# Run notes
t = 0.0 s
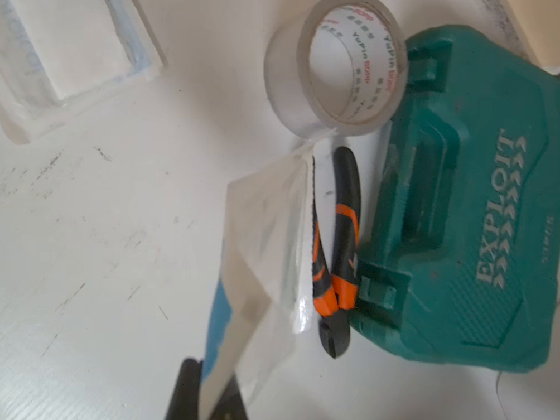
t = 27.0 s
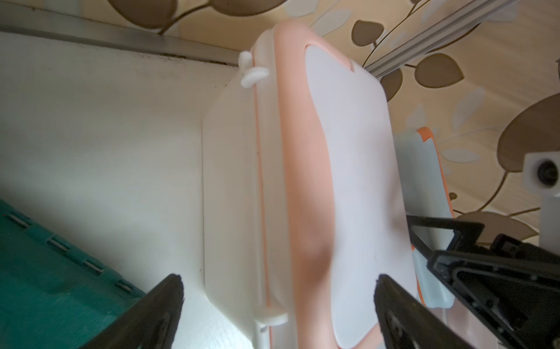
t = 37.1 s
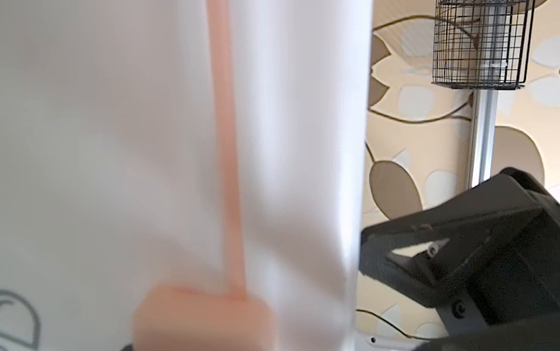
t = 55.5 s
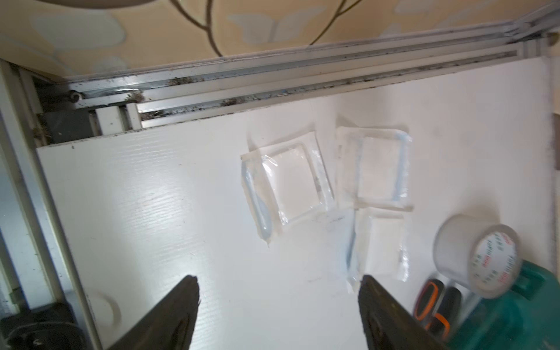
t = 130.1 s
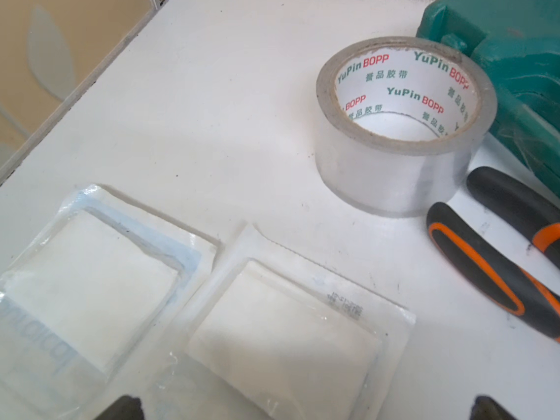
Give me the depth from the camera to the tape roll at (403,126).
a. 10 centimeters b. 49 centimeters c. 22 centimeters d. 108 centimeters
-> c
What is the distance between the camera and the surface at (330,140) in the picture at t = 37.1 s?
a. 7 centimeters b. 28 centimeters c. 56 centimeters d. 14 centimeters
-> a
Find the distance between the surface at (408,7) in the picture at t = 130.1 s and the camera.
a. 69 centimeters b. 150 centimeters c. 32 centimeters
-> c
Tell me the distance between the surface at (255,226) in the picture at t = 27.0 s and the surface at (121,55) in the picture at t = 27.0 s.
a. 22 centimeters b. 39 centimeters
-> a
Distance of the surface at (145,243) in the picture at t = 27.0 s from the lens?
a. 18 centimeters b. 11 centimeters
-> a
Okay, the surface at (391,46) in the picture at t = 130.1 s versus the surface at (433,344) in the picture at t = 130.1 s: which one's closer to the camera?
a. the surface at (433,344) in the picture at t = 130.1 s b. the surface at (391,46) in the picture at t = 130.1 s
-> a
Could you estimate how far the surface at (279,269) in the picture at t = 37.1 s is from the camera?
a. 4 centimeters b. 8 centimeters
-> b
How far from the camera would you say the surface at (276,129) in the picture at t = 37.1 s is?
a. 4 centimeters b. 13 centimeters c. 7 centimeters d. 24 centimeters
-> c
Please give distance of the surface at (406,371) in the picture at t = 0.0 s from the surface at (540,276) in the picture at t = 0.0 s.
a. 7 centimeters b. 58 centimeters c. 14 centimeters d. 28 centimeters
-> c
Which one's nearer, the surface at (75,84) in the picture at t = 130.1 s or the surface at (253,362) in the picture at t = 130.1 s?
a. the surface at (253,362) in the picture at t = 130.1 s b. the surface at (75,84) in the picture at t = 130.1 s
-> a
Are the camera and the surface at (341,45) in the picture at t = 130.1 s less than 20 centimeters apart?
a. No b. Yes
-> a
